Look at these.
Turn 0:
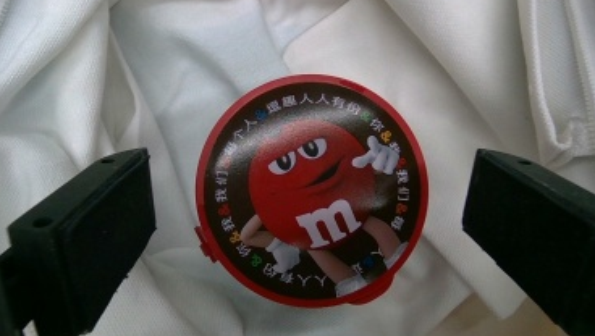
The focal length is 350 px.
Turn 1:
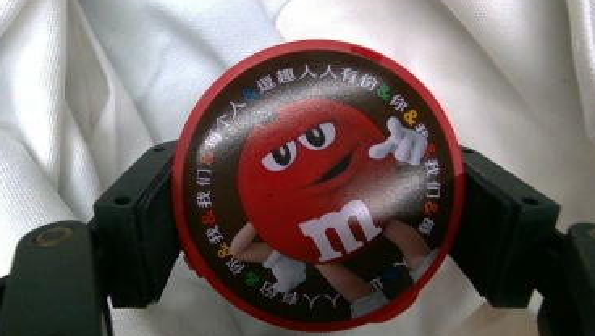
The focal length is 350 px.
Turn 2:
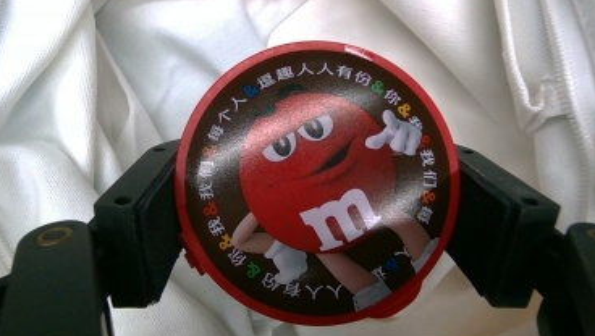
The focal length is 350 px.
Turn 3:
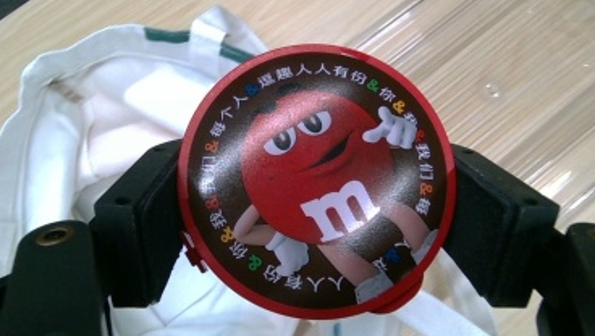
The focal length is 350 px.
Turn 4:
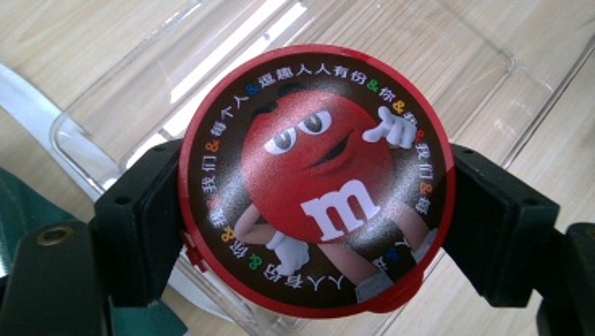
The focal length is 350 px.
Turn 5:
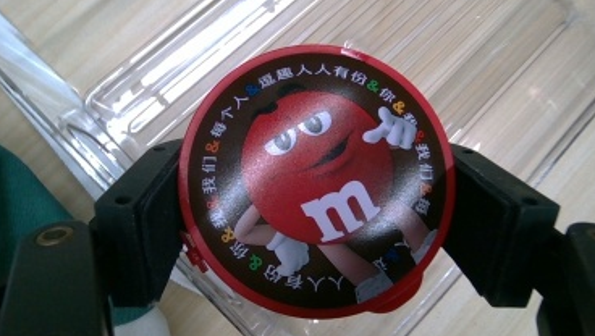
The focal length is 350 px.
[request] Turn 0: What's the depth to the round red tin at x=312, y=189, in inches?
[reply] around 3.7 inches
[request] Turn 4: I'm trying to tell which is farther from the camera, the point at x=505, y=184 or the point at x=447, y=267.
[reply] the point at x=447, y=267
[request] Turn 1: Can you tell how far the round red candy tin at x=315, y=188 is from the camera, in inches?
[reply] around 2.6 inches
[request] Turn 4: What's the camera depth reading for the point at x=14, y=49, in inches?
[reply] around 8.7 inches
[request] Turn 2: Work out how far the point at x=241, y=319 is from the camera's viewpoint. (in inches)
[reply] around 4.9 inches
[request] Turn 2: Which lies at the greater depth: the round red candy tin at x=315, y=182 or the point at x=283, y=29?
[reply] the point at x=283, y=29
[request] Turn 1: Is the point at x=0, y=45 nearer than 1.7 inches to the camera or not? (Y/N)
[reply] N
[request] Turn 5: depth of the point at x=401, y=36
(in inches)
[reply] around 8.1 inches
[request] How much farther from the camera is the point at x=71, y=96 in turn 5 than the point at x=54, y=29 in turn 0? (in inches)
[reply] 2.1 inches
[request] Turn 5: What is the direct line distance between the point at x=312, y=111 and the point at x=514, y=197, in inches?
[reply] around 1.7 inches
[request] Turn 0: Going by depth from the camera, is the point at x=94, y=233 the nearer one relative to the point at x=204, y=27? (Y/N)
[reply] Y
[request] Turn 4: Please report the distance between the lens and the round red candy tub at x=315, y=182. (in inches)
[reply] around 2.8 inches
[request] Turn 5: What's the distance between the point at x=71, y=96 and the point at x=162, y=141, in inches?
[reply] around 2.0 inches
